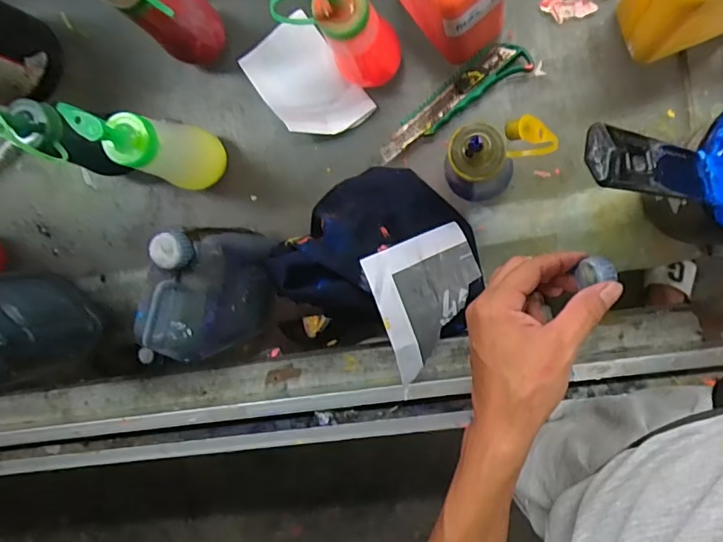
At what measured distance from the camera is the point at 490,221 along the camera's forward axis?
19.43 inches

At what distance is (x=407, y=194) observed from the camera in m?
0.49

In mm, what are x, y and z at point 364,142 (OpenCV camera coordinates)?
(5, -132, 515)

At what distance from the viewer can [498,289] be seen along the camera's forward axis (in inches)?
12.97

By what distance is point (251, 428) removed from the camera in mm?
566

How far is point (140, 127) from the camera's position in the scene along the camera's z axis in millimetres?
435

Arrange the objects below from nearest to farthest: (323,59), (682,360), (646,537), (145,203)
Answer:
(646,537), (682,360), (323,59), (145,203)

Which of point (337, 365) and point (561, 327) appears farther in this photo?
point (337, 365)

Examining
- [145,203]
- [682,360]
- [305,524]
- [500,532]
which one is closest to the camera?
[500,532]

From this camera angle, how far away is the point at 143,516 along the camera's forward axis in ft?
4.88

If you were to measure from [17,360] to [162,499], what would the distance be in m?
1.14

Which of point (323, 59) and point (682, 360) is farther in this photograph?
point (323, 59)

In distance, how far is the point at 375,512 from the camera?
139.1 centimetres

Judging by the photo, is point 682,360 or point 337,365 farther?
point 337,365

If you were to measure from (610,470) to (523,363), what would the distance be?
3.89 inches

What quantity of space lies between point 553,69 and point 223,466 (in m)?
1.35

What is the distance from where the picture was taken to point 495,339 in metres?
0.32

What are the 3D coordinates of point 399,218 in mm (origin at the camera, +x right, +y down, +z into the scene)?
(37, -50, 474)

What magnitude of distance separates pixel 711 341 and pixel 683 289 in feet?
2.43

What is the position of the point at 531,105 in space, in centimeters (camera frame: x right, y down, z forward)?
(16.7, -16.2, 47.6)

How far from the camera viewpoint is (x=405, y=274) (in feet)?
1.53

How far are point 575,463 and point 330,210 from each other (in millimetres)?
301

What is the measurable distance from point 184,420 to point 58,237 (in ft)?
0.84
